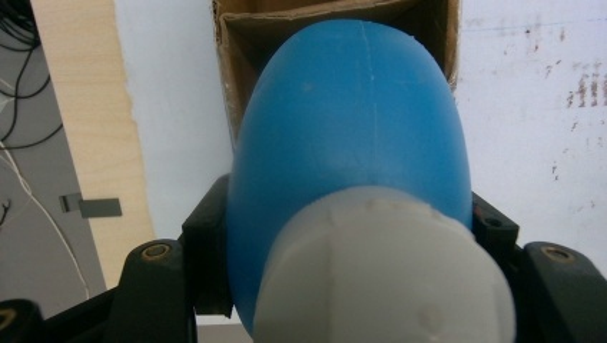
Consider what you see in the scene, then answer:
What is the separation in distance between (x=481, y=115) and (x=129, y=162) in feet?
1.154

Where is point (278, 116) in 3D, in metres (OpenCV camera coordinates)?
(-0.006, -0.015, 0.083)

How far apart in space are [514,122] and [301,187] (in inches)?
12.07

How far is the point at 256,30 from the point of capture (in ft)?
0.457

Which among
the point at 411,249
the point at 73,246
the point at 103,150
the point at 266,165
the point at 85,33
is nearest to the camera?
the point at 411,249

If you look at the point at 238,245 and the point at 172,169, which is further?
the point at 172,169

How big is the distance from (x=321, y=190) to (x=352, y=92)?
0.028 metres

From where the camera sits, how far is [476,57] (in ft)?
0.931

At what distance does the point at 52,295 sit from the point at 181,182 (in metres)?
1.038

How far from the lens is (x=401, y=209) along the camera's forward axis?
0.066 metres

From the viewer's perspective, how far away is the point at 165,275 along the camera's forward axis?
7.2 cm

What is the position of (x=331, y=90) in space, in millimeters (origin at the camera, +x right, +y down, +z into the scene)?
(8, -21, 82)

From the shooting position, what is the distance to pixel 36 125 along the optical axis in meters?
0.837

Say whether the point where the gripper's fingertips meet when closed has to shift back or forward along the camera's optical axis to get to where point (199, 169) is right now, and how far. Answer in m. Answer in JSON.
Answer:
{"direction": "forward", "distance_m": 0.198}

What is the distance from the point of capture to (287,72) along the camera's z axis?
8.7cm

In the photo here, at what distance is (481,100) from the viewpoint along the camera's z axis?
0.293m

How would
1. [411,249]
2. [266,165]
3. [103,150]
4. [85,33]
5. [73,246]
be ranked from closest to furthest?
[411,249] → [266,165] → [85,33] → [103,150] → [73,246]

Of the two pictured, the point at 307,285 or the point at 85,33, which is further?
the point at 85,33

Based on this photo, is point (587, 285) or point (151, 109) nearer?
point (587, 285)

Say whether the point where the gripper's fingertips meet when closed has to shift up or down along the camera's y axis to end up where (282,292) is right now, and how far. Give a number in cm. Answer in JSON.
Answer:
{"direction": "down", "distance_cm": 1.7}

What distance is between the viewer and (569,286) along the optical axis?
6.8 cm

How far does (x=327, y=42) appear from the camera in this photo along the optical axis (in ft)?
0.294

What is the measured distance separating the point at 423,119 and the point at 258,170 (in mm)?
46

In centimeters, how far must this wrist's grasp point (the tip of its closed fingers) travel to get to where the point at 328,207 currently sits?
4.4

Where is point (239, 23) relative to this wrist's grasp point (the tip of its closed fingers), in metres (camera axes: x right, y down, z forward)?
(-0.037, -0.068, 0.016)

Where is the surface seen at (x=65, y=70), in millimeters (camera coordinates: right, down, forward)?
(-225, -95, 291)

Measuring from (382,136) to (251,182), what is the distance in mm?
37
